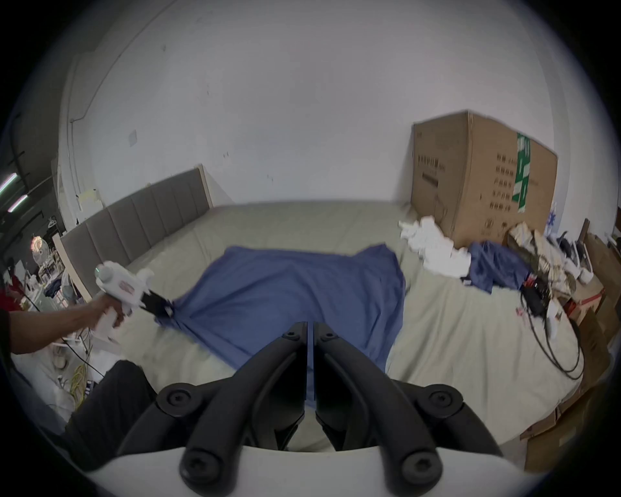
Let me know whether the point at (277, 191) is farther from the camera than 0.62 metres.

yes

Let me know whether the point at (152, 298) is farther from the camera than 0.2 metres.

yes

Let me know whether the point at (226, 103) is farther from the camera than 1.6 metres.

no

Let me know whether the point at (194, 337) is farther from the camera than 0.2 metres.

yes

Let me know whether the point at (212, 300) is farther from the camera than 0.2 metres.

yes

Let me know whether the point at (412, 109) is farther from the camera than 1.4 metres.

no

